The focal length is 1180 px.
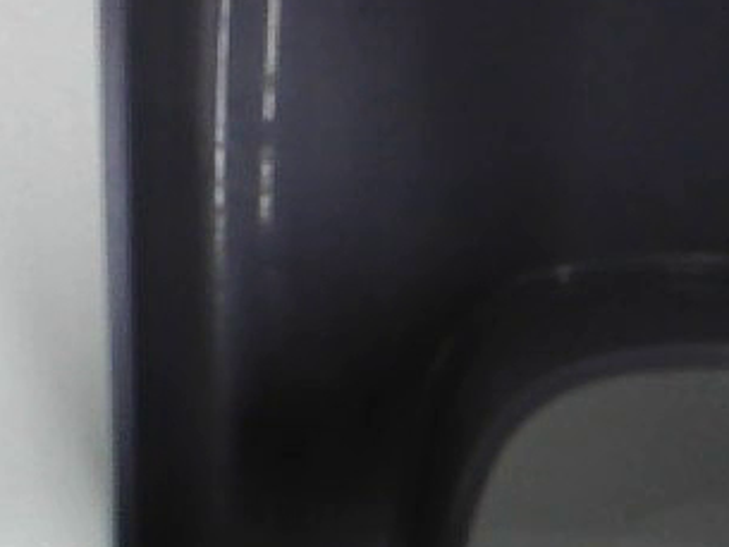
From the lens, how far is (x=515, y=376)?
138 mm

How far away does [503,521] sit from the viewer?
0.143 meters

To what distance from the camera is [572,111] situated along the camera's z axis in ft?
0.428

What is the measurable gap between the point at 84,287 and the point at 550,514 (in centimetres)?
6.2

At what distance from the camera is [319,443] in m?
0.134

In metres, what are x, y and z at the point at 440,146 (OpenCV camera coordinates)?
(0.008, -0.014, 0.130)

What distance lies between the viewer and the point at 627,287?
0.446 feet

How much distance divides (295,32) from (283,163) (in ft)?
0.045

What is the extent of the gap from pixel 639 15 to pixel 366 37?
0.029m

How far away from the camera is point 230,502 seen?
0.134 m

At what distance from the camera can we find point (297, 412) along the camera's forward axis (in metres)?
0.133

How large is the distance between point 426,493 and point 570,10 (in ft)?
0.183

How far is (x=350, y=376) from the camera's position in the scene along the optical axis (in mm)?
133

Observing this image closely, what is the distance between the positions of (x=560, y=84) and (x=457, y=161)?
13mm

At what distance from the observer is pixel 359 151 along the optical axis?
0.425ft

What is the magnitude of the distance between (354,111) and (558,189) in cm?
2.4

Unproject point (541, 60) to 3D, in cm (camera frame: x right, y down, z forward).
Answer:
(1.9, -2.3, 12.9)

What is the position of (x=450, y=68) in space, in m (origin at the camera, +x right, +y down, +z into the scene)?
(0.009, -0.022, 0.129)
